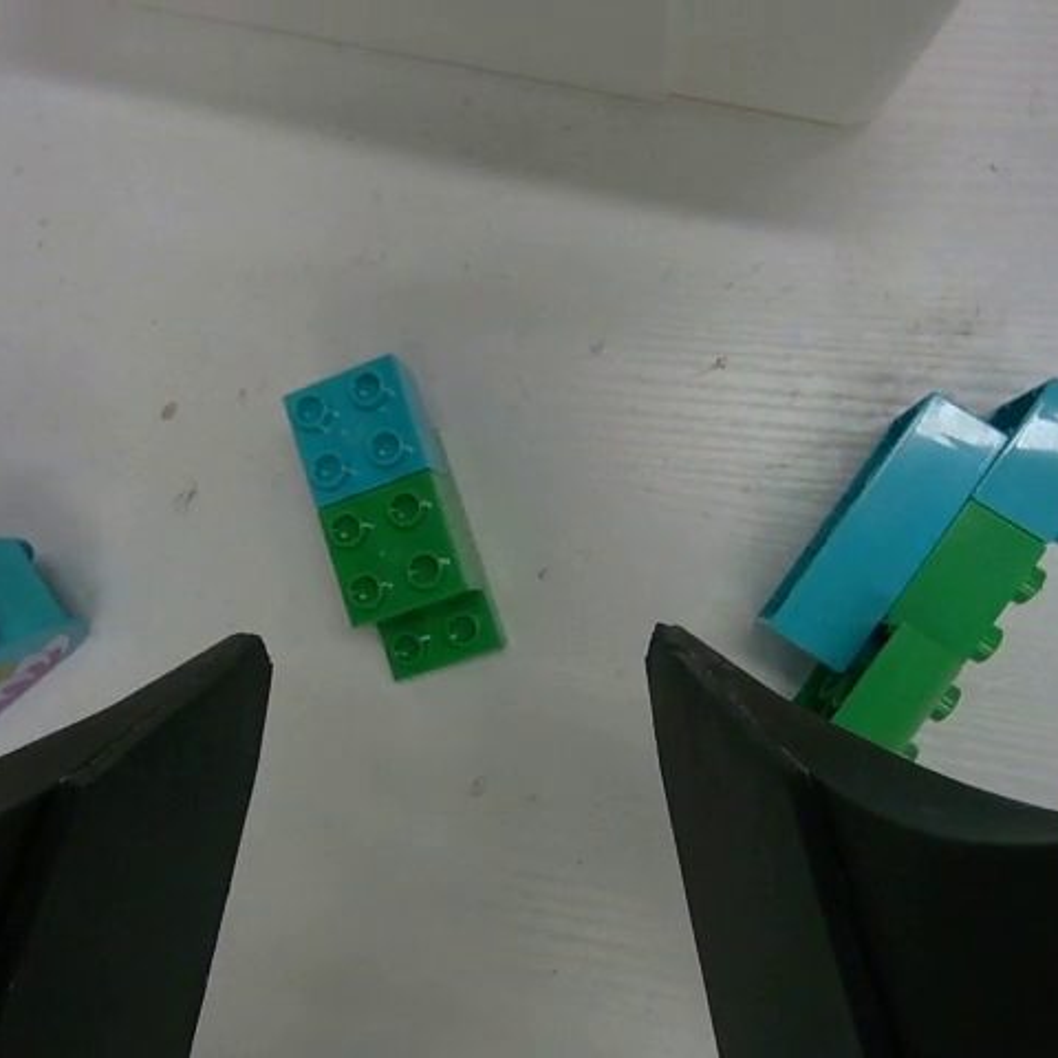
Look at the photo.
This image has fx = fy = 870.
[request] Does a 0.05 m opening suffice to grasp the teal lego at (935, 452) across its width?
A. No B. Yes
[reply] B
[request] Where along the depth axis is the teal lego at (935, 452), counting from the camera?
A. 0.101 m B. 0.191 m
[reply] B
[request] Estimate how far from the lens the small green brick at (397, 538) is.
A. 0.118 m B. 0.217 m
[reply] B
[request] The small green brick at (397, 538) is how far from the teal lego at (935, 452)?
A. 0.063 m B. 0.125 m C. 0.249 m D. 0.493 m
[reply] B
